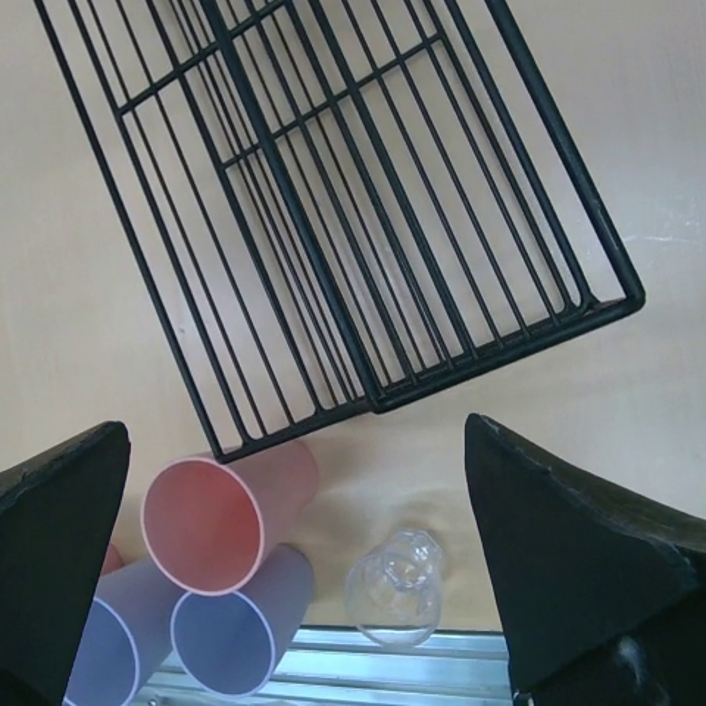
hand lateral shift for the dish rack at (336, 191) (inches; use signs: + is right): 0.9
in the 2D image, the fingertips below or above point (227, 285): below
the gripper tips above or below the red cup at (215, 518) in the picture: above
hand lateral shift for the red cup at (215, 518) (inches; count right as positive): -2.6
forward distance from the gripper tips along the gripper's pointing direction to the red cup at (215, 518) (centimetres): 9.7
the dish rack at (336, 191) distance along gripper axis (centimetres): 29.5
